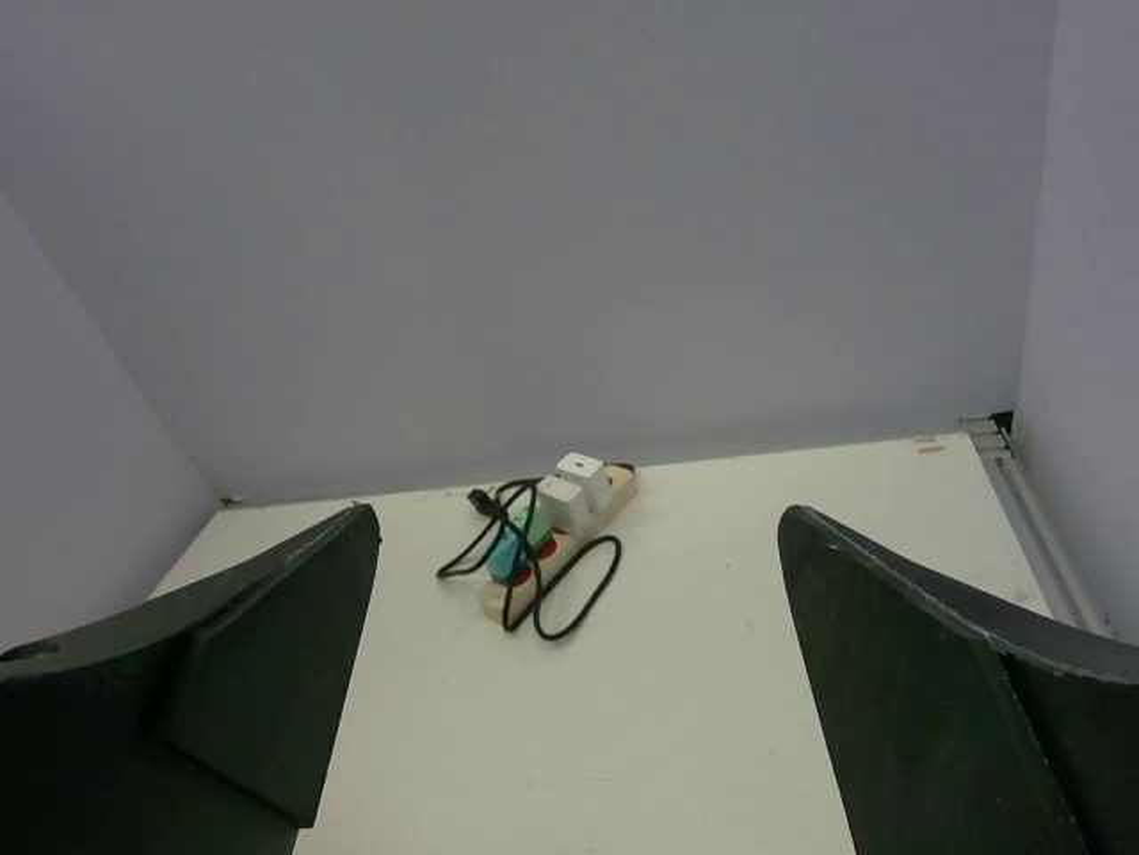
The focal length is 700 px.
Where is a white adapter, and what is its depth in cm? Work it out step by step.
Position in the image: (582, 471)
Edges: (567, 454), (609, 500)
Size in the image = sqrt((609 - 567)^2 + (500 - 454)^2) = 62 px
True size: about 7.4 cm
Depth = focal length * true size / size in the image = 700 * 7.4 / 62 = 83.5 cm
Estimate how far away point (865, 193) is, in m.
0.715
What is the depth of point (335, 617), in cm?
12.5
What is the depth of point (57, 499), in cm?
91.2
